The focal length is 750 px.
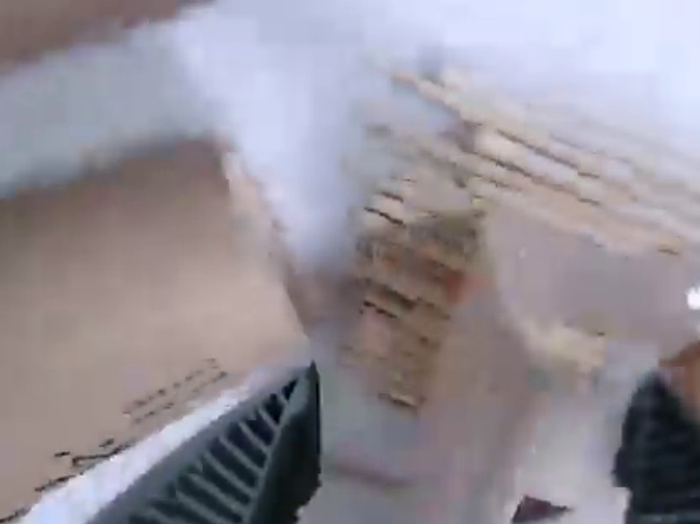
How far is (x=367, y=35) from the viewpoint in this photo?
185 mm

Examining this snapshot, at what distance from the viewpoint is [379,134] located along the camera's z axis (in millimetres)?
194

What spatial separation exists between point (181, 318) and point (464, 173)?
8.4 cm

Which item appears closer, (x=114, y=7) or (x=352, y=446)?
(x=114, y=7)

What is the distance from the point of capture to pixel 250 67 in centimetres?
18.8

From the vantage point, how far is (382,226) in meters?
0.203

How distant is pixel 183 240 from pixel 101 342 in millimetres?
26

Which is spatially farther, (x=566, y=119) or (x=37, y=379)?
(x=566, y=119)

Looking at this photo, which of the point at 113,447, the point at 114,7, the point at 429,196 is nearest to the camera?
the point at 114,7

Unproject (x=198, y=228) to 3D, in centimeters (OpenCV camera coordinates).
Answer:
(-3.1, -0.7, 15.5)

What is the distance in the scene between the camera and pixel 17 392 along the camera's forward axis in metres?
0.155

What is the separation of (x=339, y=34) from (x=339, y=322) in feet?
0.256

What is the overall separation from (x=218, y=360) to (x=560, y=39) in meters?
0.113

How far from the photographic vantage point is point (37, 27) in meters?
0.139

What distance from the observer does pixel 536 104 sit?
19.1 centimetres

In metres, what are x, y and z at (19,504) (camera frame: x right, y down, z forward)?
(-0.072, 0.053, 0.166)

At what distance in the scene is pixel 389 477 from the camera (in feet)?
0.775

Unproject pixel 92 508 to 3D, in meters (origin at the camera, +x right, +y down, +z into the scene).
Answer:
(-0.079, 0.076, 0.234)

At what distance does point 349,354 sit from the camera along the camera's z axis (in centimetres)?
21.7

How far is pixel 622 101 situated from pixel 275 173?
90mm

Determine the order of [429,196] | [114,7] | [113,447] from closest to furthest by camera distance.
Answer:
1. [114,7]
2. [113,447]
3. [429,196]

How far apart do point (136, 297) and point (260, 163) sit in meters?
0.058

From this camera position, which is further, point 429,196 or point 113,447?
point 429,196
